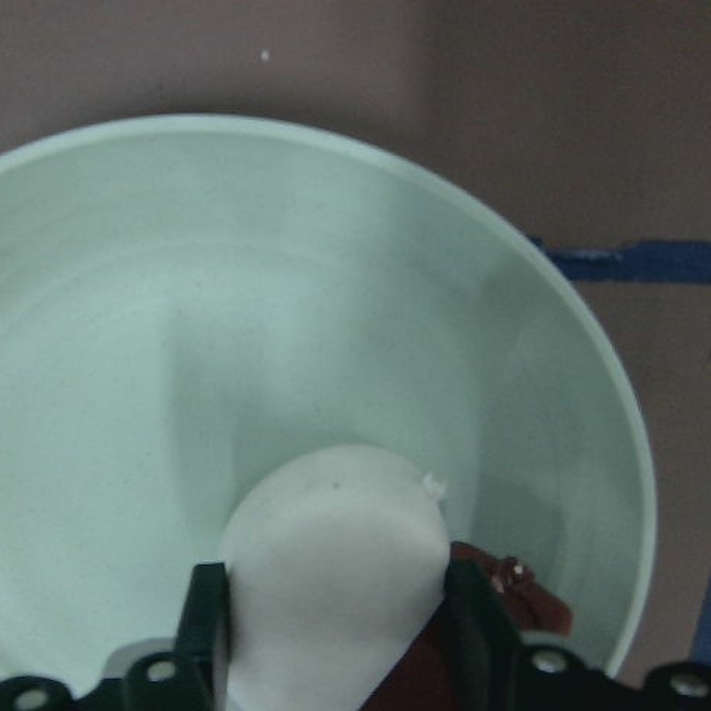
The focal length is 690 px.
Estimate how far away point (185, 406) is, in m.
0.171
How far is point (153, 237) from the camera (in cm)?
15.4
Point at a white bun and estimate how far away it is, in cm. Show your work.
Pixel: (335, 578)
Edges: (230, 577), (443, 577)
Apparent size = 443 - 230 = 213 px
Actual size ≈ 4.6 cm
Distance = focal length × actual size / apparent size = 690 × 4.6 / 213 = 14.9 cm
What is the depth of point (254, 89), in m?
0.151
